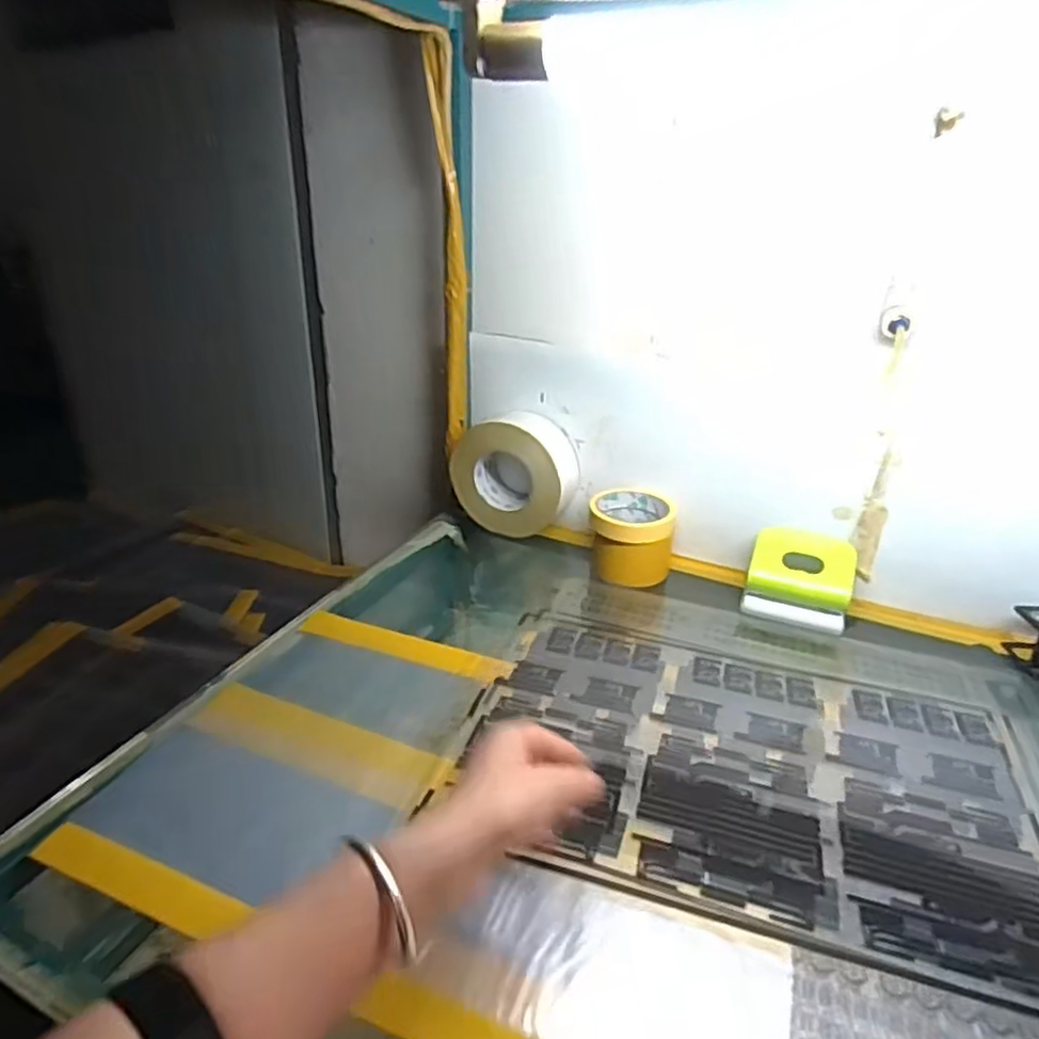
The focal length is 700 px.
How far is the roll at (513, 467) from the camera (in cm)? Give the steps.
Opposite edges: (449, 475), (579, 475)
Real span: about 15.6 cm
Apparent span = 579 - 449 = 130 px
Depth = focal length * real span / apparent span = 700 * 15.6 / 130 = 84.0 cm
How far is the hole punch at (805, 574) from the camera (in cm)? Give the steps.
Opposite edges: (748, 565), (854, 589)
Real span: about 11.2 cm
Apparent span = sqrt((854 - 748)^2 + (589 - 565)^2) = 109 px
Depth = focal length * real span / apparent span = 700 * 11.2 / 109 = 71.9 cm
